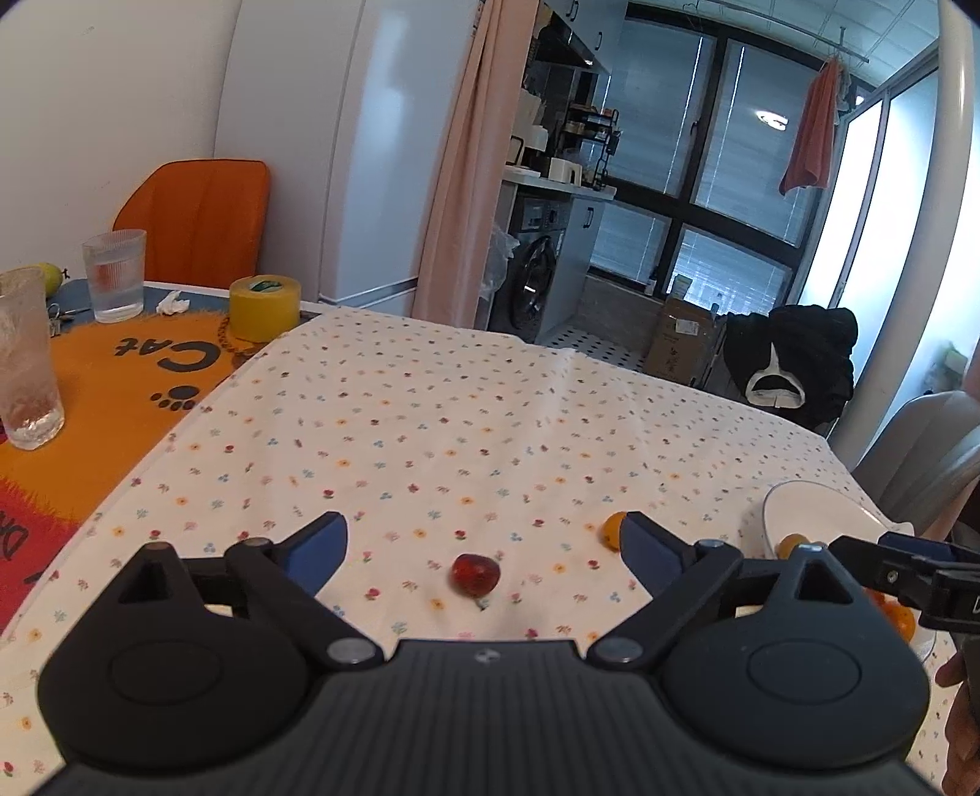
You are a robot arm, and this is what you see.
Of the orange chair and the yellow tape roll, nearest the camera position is the yellow tape roll.
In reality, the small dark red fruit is 26 millimetres wide.
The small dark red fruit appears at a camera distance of 225 millimetres.
